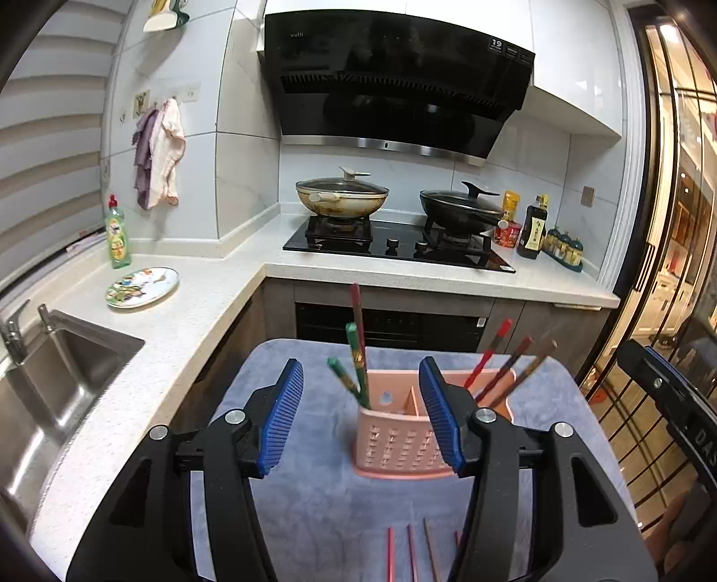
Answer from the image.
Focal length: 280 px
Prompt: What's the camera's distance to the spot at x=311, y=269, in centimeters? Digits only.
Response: 71.3

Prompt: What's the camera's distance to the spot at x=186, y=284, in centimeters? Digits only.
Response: 56.2

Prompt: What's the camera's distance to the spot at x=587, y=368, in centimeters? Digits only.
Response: 93.7

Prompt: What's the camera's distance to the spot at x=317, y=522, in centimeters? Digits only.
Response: 23.4

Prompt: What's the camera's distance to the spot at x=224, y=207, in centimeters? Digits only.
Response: 69.3

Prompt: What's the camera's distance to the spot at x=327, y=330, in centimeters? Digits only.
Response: 82.2

